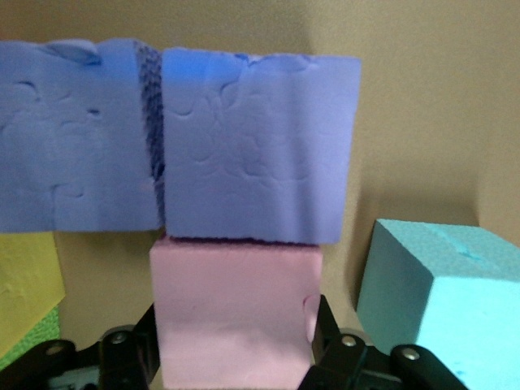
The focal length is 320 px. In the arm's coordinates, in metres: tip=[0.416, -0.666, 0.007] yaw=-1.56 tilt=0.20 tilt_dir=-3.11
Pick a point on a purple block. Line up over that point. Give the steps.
Purple block: at (258, 126)
Going straight down, the gripper lands at: (242, 317)
Gap right in the image ~ 0.011 m
Gap up in the image ~ 0.100 m
Image right, in the arm's axes = (cos(yaw), sin(yaw)) = (cos(-1.56), sin(-1.56)) = (0.011, -1.000)
Image up, in the arm's axes = (-sin(yaw), cos(yaw)) = (1.000, 0.011)
Move = gap right * image right + gap up * image up = 0.011 * (0.011, -1.000) + 0.100 * (1.000, 0.011) = (0.100, -0.010) m
Target = tip + move = (0.416, -0.666) + (0.100, -0.010) = (0.516, -0.676) m
Length of the move = sqrt(0.100**2 + (-0.010)**2) = 0.100 m
Lined up before the move (within 0.02 m)? 0.100 >= 0.02, so no
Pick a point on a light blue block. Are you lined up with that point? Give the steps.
Light blue block: at (441, 284)
Going straight down, the gripper lands at: (242, 317)
Gap right in the image ~ 0.075 m
Gap up in the image ~ 0.043 m
Image right, in the arm's axes = (cos(yaw), sin(yaw)) = (cos(-1.56), sin(-1.56)) = (0.011, -1.000)
Image up, in the arm's axes = (-sin(yaw), cos(yaw)) = (1.000, 0.011)
Move = gap right * image right + gap up * image up = 0.075 * (0.011, -1.000) + 0.043 * (1.000, 0.011) = (0.044, -0.075) m
Target = tip + move = (0.416, -0.666) + (0.044, -0.075) = (0.460, -0.741) m
Length of the move = sqrt(0.044**2 + (-0.075)**2) = 0.087 m
Lined up (within 0.02 m)? 0.087 >= 0.02, so no
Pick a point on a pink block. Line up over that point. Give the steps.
Pink block: at (237, 304)
Going straight down, the gripper lands at: (242, 317)
Gap right in the image ~ 0.001 m
Gap up in the image ~ 0.035 m
Image right, in the arm's axes = (cos(yaw), sin(yaw)) = (cos(-1.56), sin(-1.56)) = (0.011, -1.000)
Image up, in the arm's axes = (-sin(yaw), cos(yaw)) = (1.000, 0.011)
Move = gap right * image right + gap up * image up = 0.001 * (0.011, -1.000) + 0.035 * (1.000, 0.011) = (0.035, -0.001) m
Target = tip + move = (0.416, -0.666) + (0.035, -0.001) = (0.451, -0.667) m
Length of the move = sqrt(0.035**2 + (-0.001)**2) = 0.035 m
Lined up before the move (within 0.02 m)? 0.035 >= 0.02, so no
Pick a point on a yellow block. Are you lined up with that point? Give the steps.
Yellow block: at (31, 282)
Going straight down, the gripper lands at: (242, 317)
Gap right in the image ~ -0.102 m
Gap up in the image ~ 0.026 m
Image right, in the arm's axes = (cos(yaw), sin(yaw)) = (cos(-1.56), sin(-1.56)) = (0.011, -1.000)
Image up, in the arm's axes = (-sin(yaw), cos(yaw)) = (1.000, 0.011)
Move = gap right * image right + gap up * image up = -0.102 * (0.011, -1.000) + 0.026 * (1.000, 0.011) = (0.025, 0.102) m
Target = tip + move = (0.416, -0.666) + (0.025, 0.102) = (0.441, -0.564) m
Length of the move = sqrt(0.025**2 + 0.102**2) = 0.105 m
Lined up (within 0.02 m)? 0.105 >= 0.02, so no
